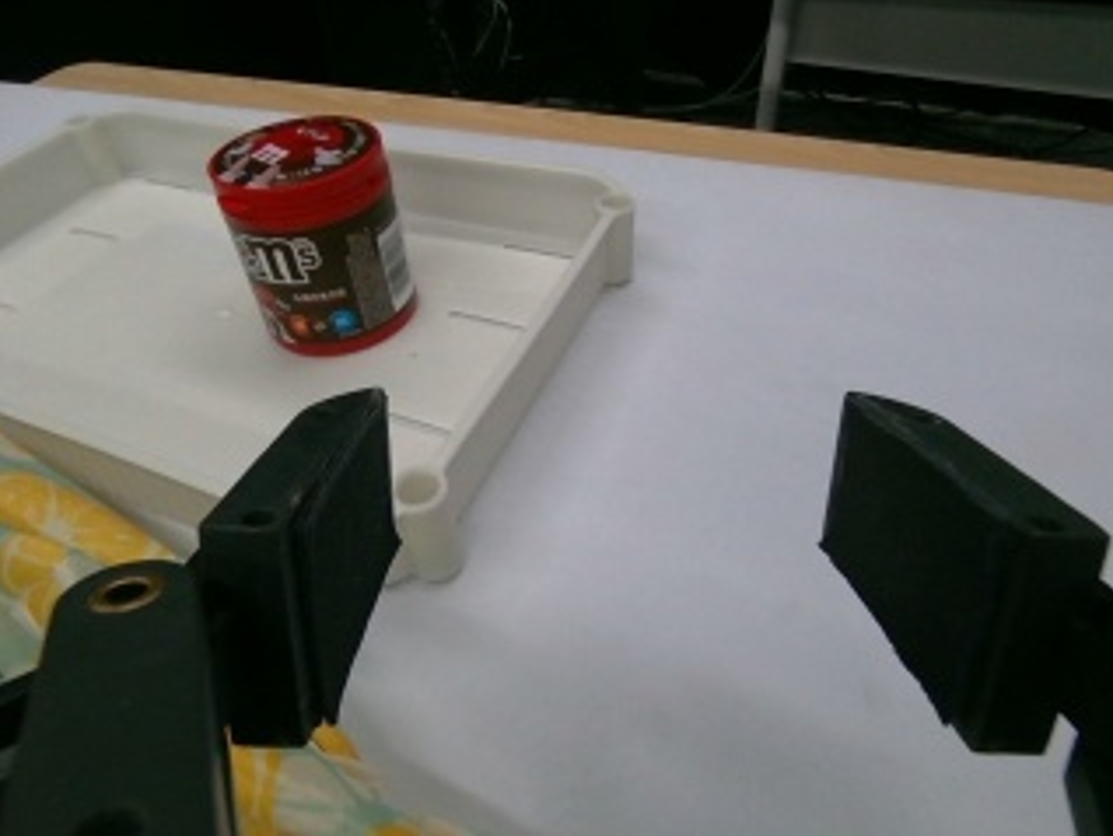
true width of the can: 5.8 centimeters.
